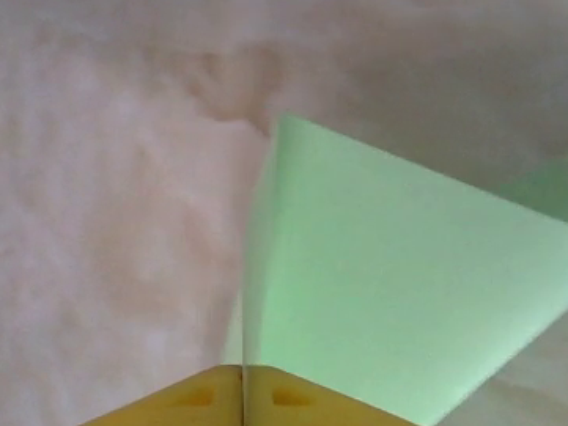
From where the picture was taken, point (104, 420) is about seven centimetres away.
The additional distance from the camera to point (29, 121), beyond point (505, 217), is seventeen centimetres.
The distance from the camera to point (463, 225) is thirteen centimetres.
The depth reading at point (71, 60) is twenty-six centimetres.
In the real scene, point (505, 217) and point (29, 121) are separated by twenty-four centimetres, point to point.
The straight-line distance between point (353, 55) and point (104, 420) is eleven centimetres.
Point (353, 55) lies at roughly sixteen centimetres from the camera.
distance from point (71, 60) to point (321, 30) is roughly fourteen centimetres
